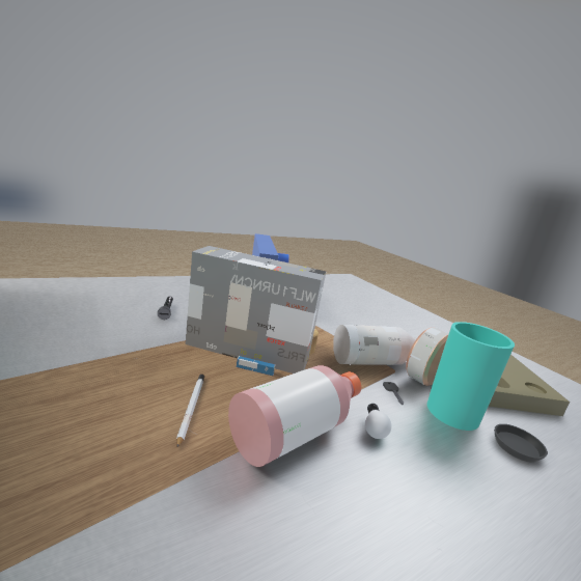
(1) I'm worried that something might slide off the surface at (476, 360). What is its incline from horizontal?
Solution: 89°
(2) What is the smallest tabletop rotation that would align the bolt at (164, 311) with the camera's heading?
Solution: 13°
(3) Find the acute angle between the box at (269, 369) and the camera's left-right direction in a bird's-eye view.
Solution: 10°
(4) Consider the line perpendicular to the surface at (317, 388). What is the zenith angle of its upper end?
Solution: 26°
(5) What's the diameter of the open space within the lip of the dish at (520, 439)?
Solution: 5 cm
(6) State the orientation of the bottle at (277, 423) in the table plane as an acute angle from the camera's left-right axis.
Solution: 41°
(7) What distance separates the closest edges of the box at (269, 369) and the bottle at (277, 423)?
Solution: 7 cm
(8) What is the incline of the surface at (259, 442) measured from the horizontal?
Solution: 90°
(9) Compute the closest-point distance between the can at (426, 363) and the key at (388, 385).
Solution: 3 cm
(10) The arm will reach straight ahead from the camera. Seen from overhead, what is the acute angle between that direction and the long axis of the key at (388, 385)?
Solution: 11°
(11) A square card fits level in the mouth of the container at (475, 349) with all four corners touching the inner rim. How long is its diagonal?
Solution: 6 cm
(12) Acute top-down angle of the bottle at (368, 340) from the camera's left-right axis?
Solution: 14°
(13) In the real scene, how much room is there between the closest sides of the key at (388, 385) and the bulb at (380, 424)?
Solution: 6 cm
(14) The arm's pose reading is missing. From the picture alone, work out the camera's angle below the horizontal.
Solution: 18°
